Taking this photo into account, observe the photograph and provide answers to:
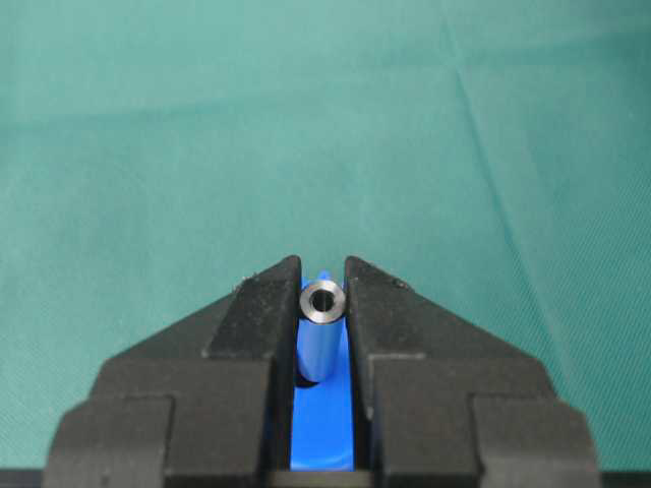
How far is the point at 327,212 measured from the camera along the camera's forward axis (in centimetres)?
28.0

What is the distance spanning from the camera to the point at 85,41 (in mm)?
332

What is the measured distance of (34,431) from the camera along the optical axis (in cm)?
24.2

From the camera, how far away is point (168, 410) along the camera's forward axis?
0.08 metres

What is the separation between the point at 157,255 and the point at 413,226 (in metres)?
0.11

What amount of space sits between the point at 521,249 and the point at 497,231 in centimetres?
1.2

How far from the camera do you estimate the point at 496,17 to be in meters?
0.33

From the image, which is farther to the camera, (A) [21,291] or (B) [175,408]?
(A) [21,291]

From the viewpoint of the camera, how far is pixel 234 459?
81 mm

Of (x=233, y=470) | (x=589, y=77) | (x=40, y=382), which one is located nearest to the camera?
(x=233, y=470)

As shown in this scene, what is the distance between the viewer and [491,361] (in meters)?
0.09

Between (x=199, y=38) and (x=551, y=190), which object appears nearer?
(x=551, y=190)

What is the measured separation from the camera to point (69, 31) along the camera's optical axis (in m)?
0.34

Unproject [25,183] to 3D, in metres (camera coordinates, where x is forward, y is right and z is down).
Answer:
(0.293, -0.131, -0.031)

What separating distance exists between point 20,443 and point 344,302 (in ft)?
0.53

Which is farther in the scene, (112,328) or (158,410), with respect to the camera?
(112,328)

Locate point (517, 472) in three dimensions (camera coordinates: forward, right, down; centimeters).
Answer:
(7.9, 2.3, 2.6)

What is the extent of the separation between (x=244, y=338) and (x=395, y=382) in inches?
1.04

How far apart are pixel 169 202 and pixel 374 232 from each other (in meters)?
0.09

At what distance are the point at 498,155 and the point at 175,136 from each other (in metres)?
0.14

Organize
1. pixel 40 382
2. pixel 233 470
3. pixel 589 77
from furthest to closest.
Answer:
pixel 589 77 > pixel 40 382 > pixel 233 470

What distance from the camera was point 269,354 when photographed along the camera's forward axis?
0.331ft

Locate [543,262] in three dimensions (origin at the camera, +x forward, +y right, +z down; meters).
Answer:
(0.265, 0.089, 0.004)
